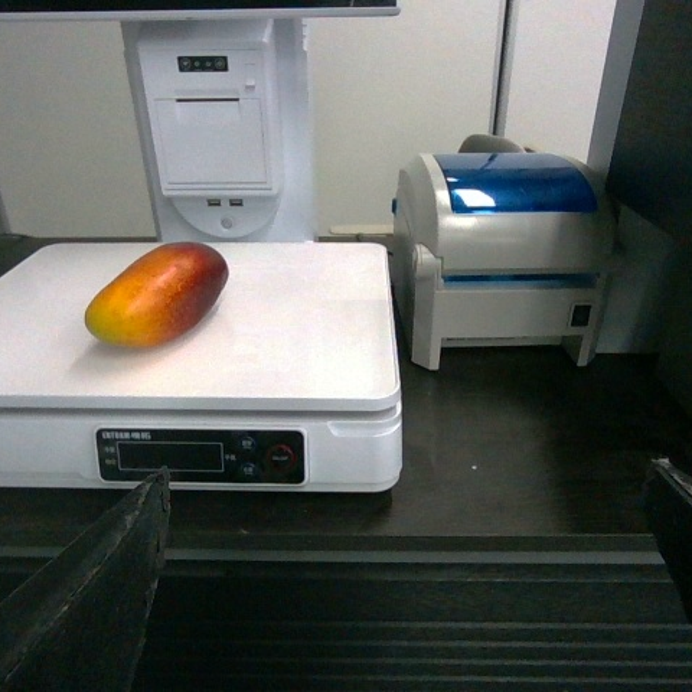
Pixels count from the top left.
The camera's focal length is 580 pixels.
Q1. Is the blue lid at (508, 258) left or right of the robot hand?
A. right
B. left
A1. A. right

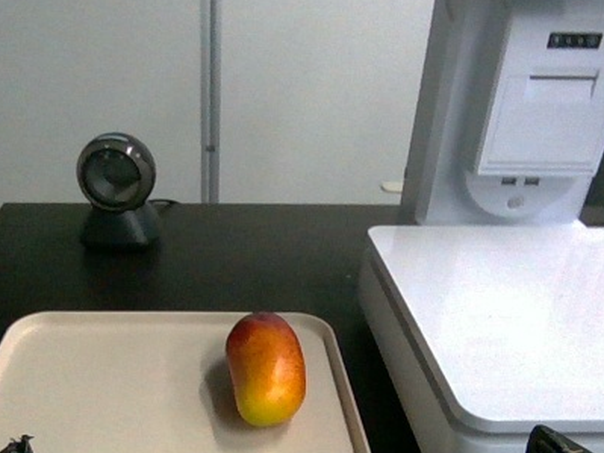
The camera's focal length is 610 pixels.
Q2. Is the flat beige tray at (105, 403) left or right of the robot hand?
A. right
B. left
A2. B. left

